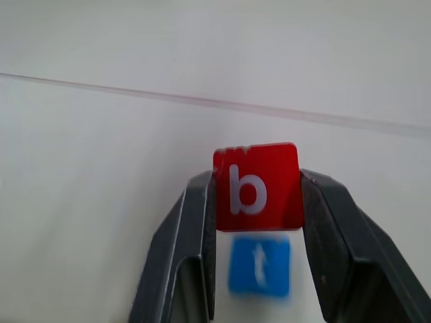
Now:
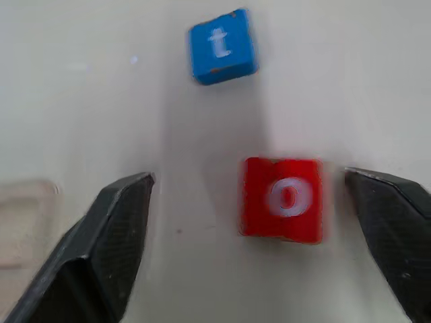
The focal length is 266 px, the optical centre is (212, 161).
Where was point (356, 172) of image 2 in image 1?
on the gripper
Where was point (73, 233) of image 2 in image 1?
on the gripper
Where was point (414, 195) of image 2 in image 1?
on the gripper
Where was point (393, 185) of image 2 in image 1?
on the gripper
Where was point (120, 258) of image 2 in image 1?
on the gripper
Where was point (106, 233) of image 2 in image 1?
on the gripper
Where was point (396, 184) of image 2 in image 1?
on the gripper
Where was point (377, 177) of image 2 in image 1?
on the gripper
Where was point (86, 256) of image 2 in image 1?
on the gripper
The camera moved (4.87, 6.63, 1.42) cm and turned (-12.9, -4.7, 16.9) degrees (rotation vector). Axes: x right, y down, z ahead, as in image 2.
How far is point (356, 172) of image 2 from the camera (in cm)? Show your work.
In image 1: it moves with the camera, so can't triangulate
Depth ≈ 8.7 cm
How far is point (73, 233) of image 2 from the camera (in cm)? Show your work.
In image 1: it moves with the camera, so can't triangulate
Depth ≈ 6.4 cm
